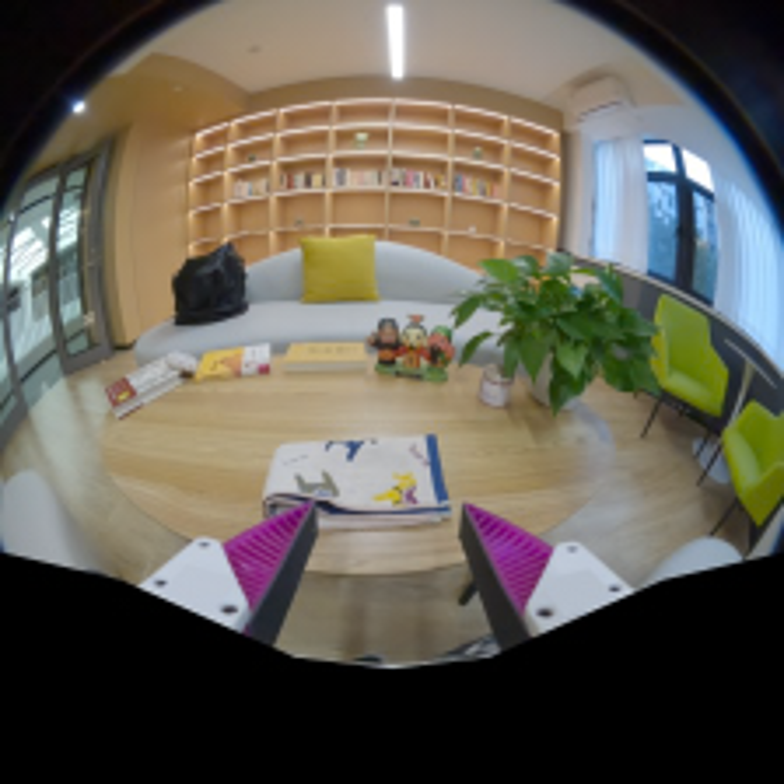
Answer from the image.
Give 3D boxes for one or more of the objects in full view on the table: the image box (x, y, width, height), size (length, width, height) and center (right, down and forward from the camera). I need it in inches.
1. folded white cloth: [262, 434, 190, 94]; [9.6, 5.2, 1.4]; [-1.9, 4.9, 16.0] in

